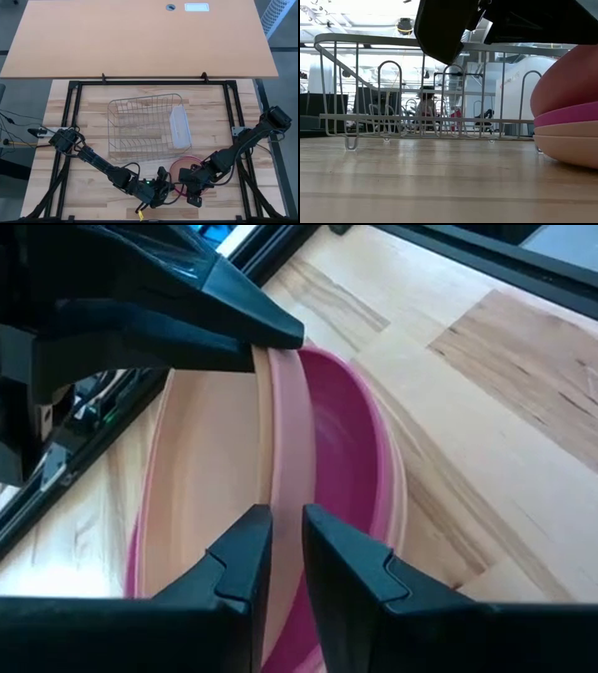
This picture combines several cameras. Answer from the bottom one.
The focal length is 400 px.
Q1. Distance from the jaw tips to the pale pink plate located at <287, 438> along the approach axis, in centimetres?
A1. approximately 1.6 cm

